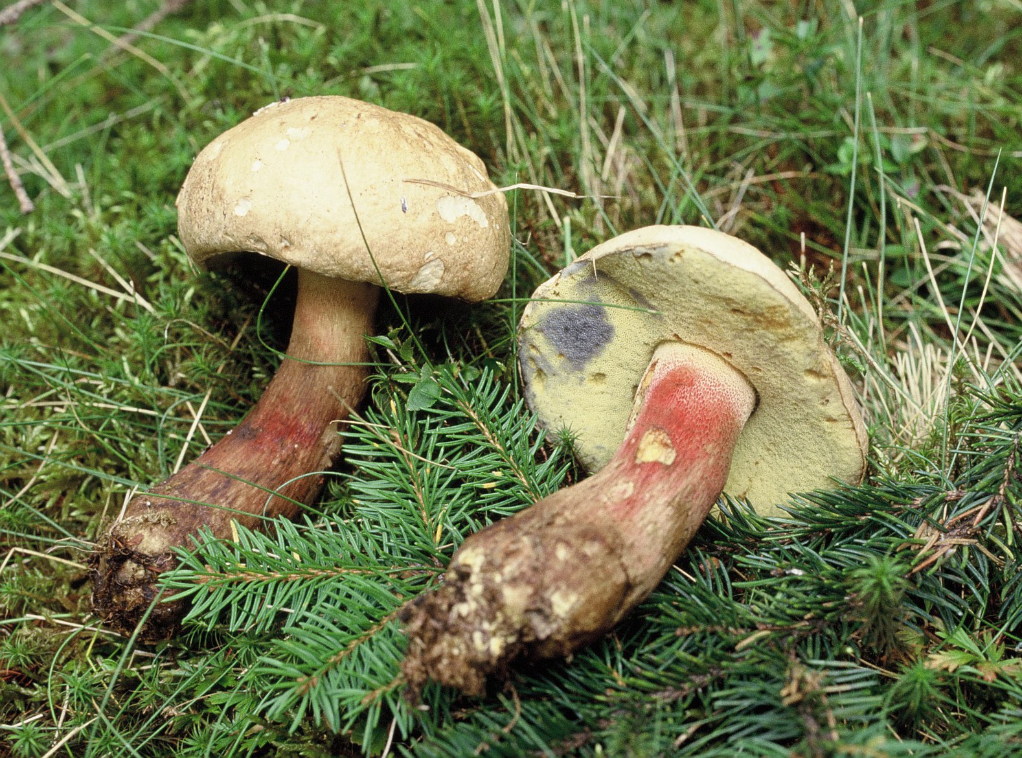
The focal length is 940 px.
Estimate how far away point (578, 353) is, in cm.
26.8
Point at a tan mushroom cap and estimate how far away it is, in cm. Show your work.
Pixel: (706, 315)
Edges: (537, 291), (863, 425)
Span in pixels = sqrt((863 - 537)**2 + (425 - 291)**2) = 352 px
Physical span ~ 9.4 cm
Depth = focal length * physical span / span in pixels = 940 * 9.4 / 352 = 25.1 cm
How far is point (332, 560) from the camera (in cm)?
23.4
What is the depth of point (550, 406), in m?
0.281
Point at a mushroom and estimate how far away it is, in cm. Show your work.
Pixel: (340, 257)
Edges: (132, 625), (406, 118)
Span in pixels = sqrt((406 - 132)**2 + (625 - 118)**2) = 576 px
Physical span ~ 15.6 cm
Depth = focal length * physical span / span in pixels = 940 * 15.6 / 576 = 25.5 cm
